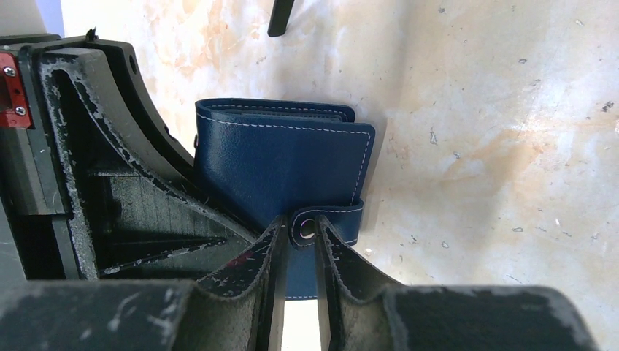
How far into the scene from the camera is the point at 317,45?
0.162m

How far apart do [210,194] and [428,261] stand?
0.101 m

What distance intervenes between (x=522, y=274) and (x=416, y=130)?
0.227 ft

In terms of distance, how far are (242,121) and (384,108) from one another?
65 millimetres

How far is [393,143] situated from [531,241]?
65 mm

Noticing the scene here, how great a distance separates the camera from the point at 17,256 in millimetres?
96

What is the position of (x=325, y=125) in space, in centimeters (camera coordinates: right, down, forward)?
(0.7, -2.2, 13.2)

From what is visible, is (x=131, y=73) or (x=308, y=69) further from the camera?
(x=308, y=69)

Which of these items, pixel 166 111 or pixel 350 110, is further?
pixel 166 111

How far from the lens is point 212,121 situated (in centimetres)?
12.1

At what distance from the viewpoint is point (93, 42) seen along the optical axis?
0.115 m

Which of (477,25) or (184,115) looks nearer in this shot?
(477,25)

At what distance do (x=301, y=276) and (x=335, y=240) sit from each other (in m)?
0.062

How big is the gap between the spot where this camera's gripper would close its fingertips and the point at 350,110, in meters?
0.057

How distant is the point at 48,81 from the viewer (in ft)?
0.278

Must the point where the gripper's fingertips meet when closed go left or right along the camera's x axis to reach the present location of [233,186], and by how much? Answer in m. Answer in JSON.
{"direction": "left", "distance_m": 0.028}

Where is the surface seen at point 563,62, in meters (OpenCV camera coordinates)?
(0.082, -0.037, 0.101)

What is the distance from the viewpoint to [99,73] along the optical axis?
9.7 centimetres

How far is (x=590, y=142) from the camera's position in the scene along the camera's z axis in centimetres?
10.0

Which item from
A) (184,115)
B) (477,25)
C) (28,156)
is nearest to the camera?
(28,156)

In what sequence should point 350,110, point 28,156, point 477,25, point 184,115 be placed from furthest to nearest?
point 184,115 > point 350,110 > point 477,25 > point 28,156

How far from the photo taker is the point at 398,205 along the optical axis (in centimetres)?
14.8

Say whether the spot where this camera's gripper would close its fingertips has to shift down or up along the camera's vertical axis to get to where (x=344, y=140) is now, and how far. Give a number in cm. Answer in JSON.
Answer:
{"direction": "up", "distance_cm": 3.7}

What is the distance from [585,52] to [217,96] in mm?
199

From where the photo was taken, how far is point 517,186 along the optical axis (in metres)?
0.115

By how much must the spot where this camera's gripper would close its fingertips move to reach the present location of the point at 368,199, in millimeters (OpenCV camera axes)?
(33, -10, 9)

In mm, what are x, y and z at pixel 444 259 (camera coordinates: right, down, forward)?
(59, 36, 138)
